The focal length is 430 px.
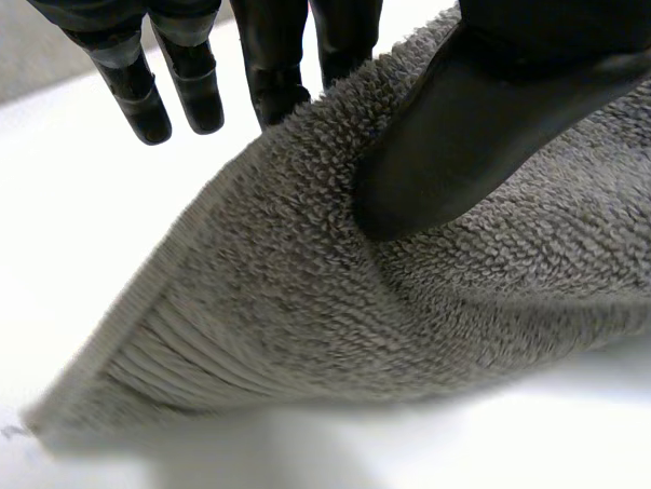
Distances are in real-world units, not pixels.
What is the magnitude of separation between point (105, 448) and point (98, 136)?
0.35 metres

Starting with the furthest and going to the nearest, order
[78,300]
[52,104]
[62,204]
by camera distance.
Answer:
[52,104], [62,204], [78,300]

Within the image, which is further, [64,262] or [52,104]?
[52,104]

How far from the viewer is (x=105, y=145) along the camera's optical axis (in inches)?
17.56

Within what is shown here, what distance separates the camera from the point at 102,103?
0.52 m

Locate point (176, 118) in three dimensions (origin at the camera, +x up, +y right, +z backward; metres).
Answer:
(0.141, -0.166, -0.475)

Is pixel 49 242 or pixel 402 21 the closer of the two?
pixel 49 242

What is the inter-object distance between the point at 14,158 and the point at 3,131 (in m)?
0.08

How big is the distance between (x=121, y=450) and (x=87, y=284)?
132 millimetres

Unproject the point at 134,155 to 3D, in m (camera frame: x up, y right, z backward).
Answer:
(0.089, -0.192, -0.428)

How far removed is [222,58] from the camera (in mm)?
576

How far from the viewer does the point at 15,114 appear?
0.51 m

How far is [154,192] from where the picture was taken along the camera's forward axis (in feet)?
1.26

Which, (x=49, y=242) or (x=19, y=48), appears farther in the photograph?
(x=19, y=48)

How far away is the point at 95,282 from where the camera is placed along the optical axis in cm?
31.3

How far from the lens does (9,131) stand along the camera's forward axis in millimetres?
485

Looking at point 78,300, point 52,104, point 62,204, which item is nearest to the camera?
point 78,300

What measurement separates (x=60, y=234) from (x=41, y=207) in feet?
0.16

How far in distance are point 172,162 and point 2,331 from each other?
0.20m

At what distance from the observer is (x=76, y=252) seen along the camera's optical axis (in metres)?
0.34

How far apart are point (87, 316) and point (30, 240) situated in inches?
4.29

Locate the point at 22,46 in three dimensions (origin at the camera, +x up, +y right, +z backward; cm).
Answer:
(25.1, -38.5, -54.5)

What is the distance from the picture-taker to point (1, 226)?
0.36 m
